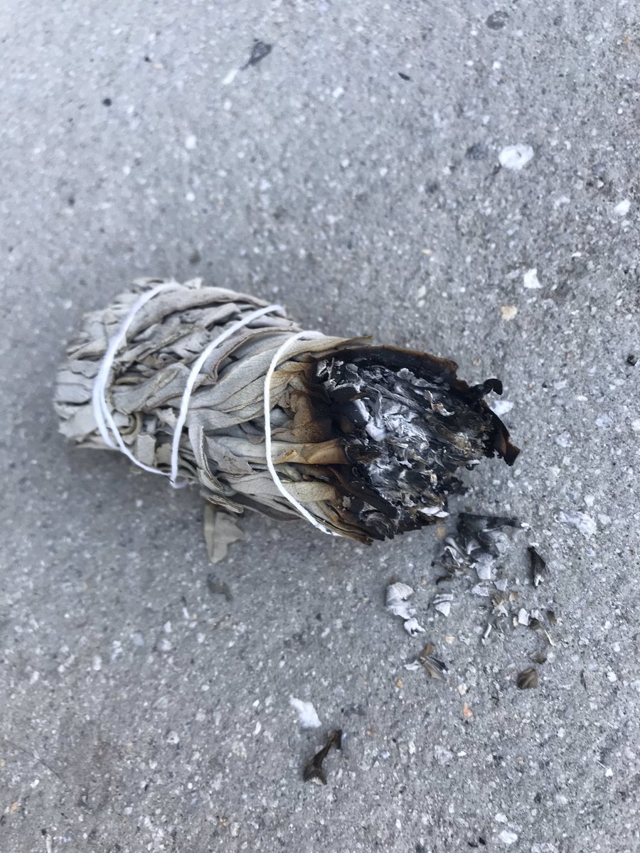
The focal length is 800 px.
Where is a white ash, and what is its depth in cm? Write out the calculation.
Pixel: (402, 606)
Opposite edges: (392, 583), (417, 635)
Size in the image = √((417 − 392)² + (635 − 583)²) = 58 px
Real size ≈ 1.2 cm
Distance = focal length × real size ÷ size in the image = 800 × 1.2 ÷ 58 = 16.6 cm
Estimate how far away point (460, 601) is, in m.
0.166
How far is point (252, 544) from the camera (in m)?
0.173
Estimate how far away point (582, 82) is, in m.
0.172
